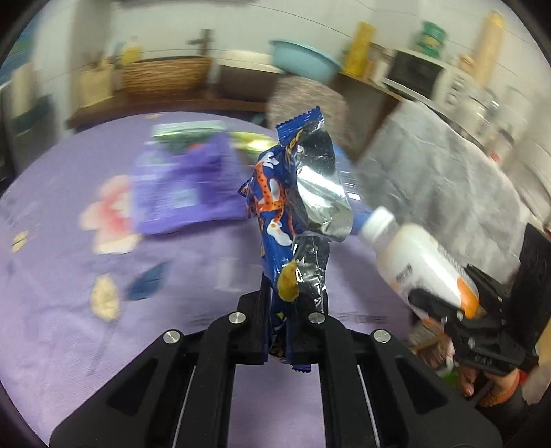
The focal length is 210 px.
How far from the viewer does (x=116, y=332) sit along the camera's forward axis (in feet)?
0.427

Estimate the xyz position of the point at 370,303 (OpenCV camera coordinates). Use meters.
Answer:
(0.111, 0.093, 0.219)

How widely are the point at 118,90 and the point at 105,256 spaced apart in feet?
3.092

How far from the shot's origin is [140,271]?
7.03 inches

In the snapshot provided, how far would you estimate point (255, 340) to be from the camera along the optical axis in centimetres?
6.7

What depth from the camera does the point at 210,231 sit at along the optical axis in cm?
23.7

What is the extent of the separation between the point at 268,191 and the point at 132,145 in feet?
1.258

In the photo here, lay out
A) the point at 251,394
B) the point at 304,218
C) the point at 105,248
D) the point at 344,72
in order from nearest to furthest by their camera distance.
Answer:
the point at 304,218
the point at 251,394
the point at 105,248
the point at 344,72

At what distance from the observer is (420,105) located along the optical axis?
61.7 centimetres

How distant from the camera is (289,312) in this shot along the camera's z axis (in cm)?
8.5

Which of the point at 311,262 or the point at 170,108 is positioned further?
the point at 170,108

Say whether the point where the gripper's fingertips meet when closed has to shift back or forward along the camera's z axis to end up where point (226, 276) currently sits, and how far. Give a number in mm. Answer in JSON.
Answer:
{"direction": "forward", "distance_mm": 74}

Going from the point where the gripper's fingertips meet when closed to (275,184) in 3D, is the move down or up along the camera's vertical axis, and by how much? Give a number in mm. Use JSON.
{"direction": "up", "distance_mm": 52}

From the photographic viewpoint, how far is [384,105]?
0.913 metres

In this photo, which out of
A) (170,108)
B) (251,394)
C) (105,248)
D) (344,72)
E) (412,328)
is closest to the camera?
(251,394)

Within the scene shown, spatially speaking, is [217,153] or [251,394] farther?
[217,153]

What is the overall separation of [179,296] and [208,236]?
0.256 ft

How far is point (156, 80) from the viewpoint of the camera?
1.660 feet

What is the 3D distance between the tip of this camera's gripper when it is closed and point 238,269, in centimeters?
9.2

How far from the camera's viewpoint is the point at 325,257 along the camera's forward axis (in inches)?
3.97

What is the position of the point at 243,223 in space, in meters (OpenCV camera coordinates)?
(-0.040, 0.000, 0.259)

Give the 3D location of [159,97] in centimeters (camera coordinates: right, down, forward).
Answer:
(-41.1, -44.5, 56.8)

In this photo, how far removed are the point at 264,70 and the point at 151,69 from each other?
0.388m

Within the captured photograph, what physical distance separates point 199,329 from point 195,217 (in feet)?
0.350

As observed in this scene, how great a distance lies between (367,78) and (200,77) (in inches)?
31.10

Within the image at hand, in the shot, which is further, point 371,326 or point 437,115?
point 437,115

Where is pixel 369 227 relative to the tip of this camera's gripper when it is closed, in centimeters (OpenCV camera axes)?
(8.4, -3.1, 4.7)
